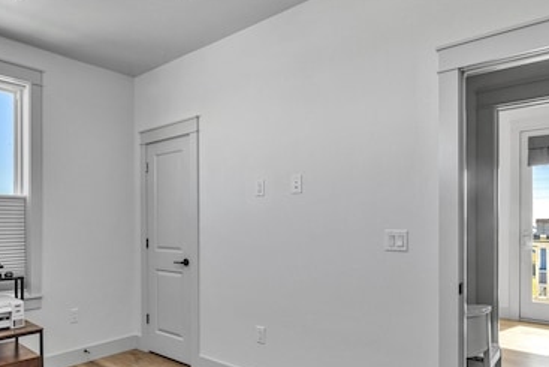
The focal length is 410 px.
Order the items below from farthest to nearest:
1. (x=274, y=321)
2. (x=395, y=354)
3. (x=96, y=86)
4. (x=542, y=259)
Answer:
(x=542, y=259) > (x=96, y=86) > (x=274, y=321) > (x=395, y=354)

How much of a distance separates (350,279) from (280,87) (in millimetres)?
1424

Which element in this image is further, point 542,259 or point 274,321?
point 542,259

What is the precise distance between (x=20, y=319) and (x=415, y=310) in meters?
2.53

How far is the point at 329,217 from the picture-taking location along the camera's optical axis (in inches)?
110

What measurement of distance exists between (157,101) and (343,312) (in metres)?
2.57

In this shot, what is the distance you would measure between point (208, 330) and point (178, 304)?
0.45 m

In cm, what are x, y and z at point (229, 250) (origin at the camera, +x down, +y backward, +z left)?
(55, -328, 37)

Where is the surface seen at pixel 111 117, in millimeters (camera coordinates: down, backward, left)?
(-639, -3903, 1591)

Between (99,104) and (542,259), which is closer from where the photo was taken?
(99,104)

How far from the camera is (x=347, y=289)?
2.67 meters

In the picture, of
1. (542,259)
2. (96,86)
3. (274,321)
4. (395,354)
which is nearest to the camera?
(395,354)

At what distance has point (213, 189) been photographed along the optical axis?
344cm

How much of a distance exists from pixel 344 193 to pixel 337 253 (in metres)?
0.38

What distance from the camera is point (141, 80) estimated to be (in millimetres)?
4118

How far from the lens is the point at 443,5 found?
8.35ft

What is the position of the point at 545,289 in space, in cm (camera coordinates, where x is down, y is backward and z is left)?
(138, -576, -330)

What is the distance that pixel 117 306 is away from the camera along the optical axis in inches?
148

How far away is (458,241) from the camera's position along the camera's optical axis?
234cm

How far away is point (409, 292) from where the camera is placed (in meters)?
2.46

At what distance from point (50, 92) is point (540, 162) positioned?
19.0 feet

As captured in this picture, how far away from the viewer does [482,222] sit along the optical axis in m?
3.35

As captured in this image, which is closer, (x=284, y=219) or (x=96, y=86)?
(x=284, y=219)
